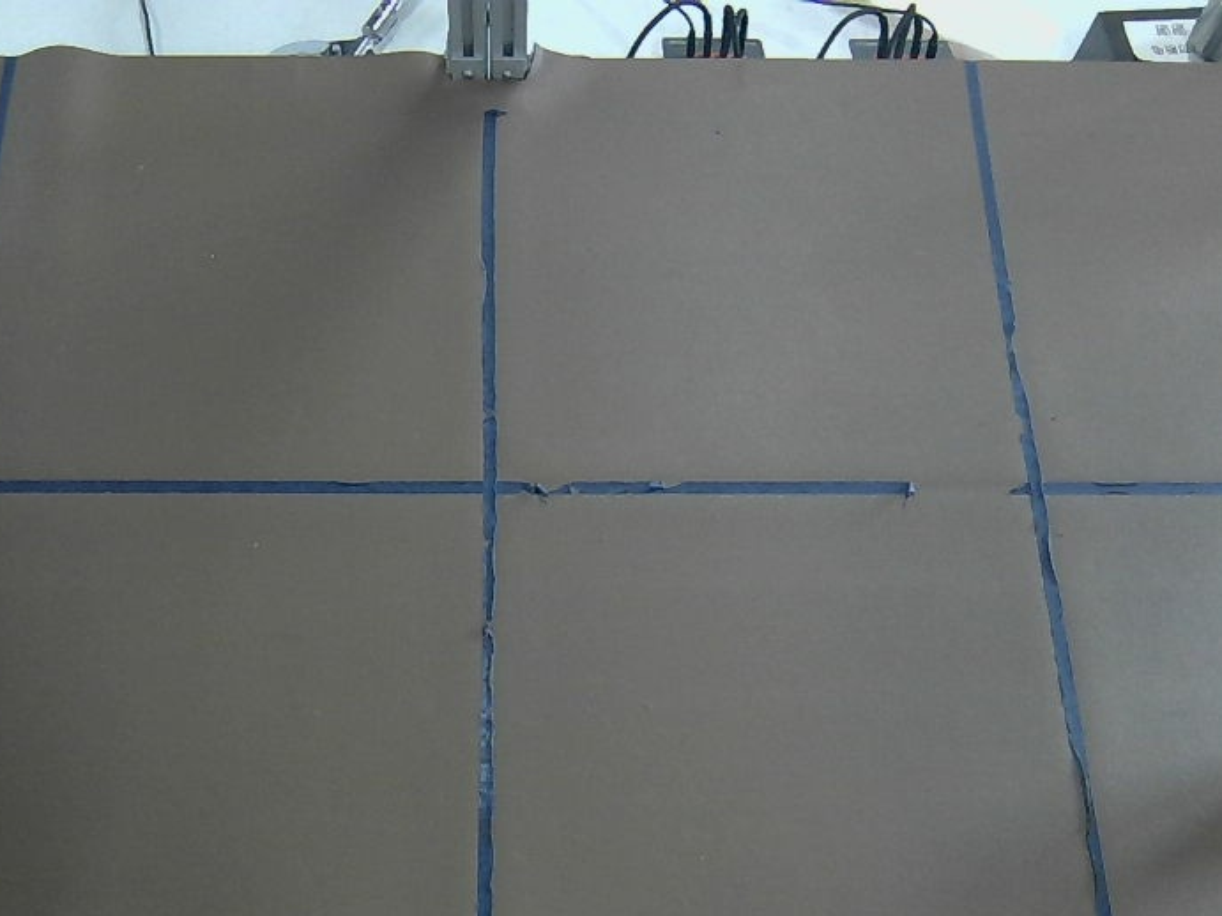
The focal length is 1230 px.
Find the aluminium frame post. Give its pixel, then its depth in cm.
(487, 39), 99.0 cm
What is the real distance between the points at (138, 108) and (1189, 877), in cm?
98.6
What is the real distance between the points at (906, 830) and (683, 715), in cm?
16.5
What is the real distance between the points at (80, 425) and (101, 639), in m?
0.173
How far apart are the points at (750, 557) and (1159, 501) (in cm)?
30.6
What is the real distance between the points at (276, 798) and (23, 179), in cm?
55.5
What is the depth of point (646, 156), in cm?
100.8
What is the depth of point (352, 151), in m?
1.007
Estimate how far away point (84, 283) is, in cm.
95.7
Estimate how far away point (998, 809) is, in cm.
82.0
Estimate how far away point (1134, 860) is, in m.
0.806
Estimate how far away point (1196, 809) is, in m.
0.820
